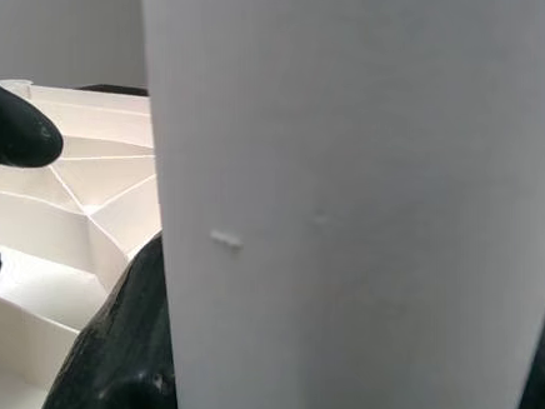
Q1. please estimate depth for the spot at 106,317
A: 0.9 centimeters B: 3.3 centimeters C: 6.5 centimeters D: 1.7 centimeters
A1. C: 6.5 centimeters

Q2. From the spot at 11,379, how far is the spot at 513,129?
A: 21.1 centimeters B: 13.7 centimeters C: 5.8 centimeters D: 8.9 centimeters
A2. A: 21.1 centimeters

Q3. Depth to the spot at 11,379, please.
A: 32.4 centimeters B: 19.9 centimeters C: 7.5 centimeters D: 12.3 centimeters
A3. B: 19.9 centimeters

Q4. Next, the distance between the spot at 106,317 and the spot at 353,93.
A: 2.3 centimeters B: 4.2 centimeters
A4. B: 4.2 centimeters

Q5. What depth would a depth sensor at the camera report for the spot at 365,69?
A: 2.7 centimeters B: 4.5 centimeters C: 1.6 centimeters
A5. B: 4.5 centimeters

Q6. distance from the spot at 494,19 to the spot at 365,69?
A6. 1.2 centimeters

